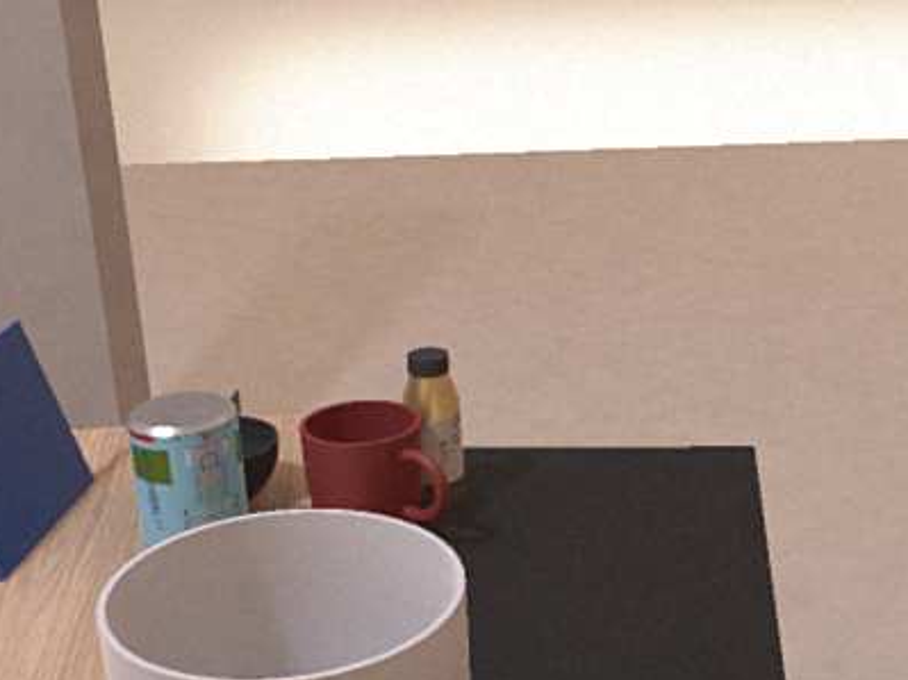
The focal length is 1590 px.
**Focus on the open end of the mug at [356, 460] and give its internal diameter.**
7.7 centimeters

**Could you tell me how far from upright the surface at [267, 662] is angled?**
4°

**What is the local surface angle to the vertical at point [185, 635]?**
2°

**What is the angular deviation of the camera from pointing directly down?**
71°

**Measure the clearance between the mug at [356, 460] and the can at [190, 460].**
4.4 centimeters

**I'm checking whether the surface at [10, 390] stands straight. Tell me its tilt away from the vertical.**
18°

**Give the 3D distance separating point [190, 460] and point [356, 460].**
11.4 centimeters

